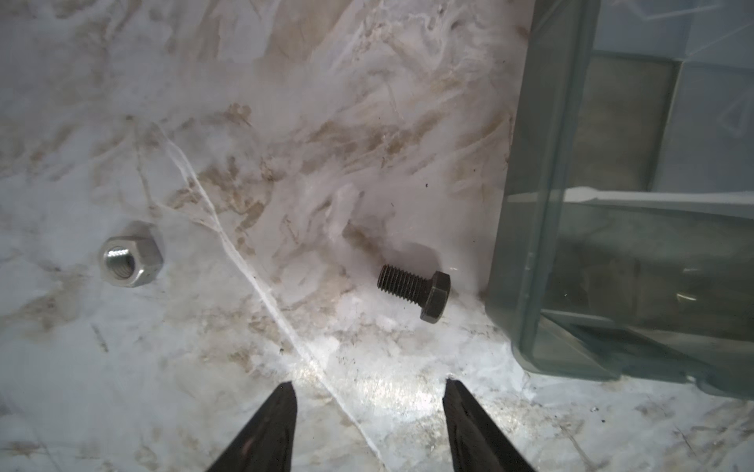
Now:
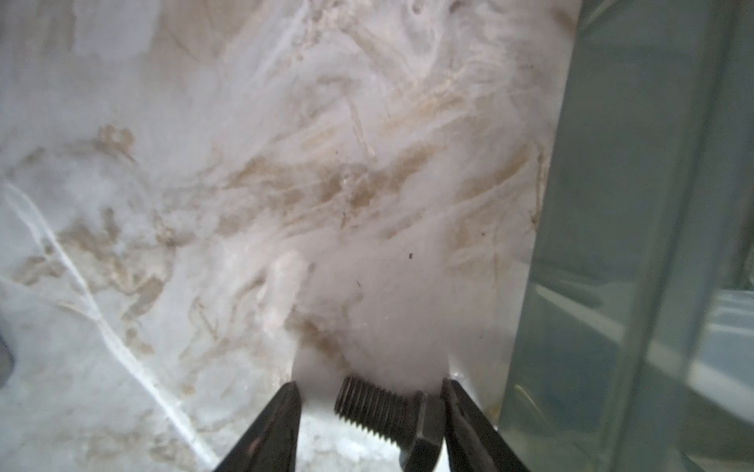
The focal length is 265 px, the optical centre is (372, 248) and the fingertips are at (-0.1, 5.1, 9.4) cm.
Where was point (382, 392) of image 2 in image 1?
[408, 274]
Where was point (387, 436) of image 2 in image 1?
[412, 300]
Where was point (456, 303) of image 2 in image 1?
[457, 217]
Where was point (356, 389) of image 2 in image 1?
[392, 271]
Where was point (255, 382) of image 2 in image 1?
[322, 274]
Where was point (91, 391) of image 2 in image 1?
[211, 282]
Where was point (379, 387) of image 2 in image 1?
[406, 271]
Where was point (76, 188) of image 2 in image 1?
[212, 144]
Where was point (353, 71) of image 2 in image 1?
[390, 66]
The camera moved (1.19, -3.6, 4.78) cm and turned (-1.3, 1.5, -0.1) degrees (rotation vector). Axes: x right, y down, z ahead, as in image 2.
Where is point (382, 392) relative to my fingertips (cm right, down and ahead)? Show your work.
In image 1: (408, 274)
Lens distortion: small
With the camera's turn undone = (408, 274) rotated by (1.3, -1.5, 0.1) degrees = (401, 268)
Disparity in y = 268 - 392 = -124 px
Pixels from centre = 268 - 248 = 20 px
Depth = (focal length * move down - pixels from centre * move ahead) / disparity = (265 * (-3.6) - 20 * 4.78) / (-124) = (-954 - 95.6) / (-124) = -1049.6 / (-124) = 8.5 cm
Right of the camera ~ 0.3 cm
Down from the camera ~ 4.3 cm
From the fingertips = (right, down, depth) - fingertips = (0.3, 4.3, 8.5) - (-0.1, 5.1, 9.4) = (0.4, -0.8, -0.9) cm
Would the fingertips close on that exact spot? maybe
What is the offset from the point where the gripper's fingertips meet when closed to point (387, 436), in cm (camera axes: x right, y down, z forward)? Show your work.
In image 1: (412, 300)
Lens distortion: small
With the camera's turn undone = (412, 300) rotated by (1.3, -1.5, 0.1) degrees = (405, 294)
Disparity in y = 294 - 436 = -142 px
Pixels from centre = 294 - 248 = 46 px
Depth = (focal length * move down - pixels from centre * move ahead) / disparity = (265 * (-3.6) - 46 * 4.78) / (-142) = (-954 - 219.88) / (-142) = -1173.88 / (-142) = 8.3 cm
Right of the camera ~ 0.5 cm
Down from the camera ~ 5.5 cm
From the fingertips = (right, down, depth) - fingertips = (0.5, 5.5, 8.3) - (-0.1, 5.1, 9.4) = (0.6, 0.4, -1.1) cm
Would the fingertips close on that exact spot? yes
